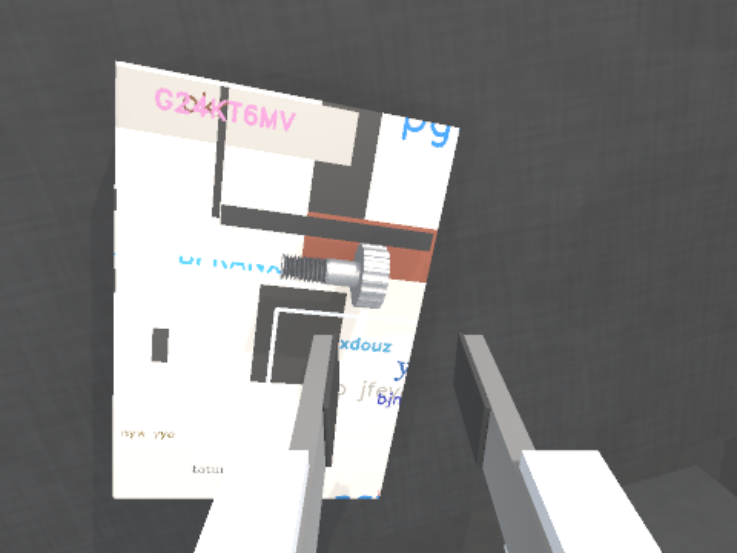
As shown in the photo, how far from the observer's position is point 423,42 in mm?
177

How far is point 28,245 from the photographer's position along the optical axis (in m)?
0.17

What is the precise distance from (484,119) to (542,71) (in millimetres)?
32

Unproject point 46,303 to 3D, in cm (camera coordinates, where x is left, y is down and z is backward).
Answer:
(13.4, 1.1, -18.2)

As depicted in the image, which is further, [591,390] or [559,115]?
[591,390]

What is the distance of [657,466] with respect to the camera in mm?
1541

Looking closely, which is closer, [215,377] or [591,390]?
[215,377]

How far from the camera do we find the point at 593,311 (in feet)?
0.76

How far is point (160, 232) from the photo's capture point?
158mm

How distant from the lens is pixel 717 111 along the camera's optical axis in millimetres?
210

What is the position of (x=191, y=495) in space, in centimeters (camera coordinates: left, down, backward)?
(7.9, 9.7, -19.4)

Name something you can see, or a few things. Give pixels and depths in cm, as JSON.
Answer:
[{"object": "book", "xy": [220, 269], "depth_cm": 16.6}, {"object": "bolt", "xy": [346, 274], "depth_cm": 15.8}]

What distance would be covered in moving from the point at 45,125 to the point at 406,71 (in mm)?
140

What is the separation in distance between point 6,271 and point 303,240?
0.12 metres

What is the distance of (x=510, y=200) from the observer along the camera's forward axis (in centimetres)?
20.5

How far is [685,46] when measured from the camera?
0.648 feet
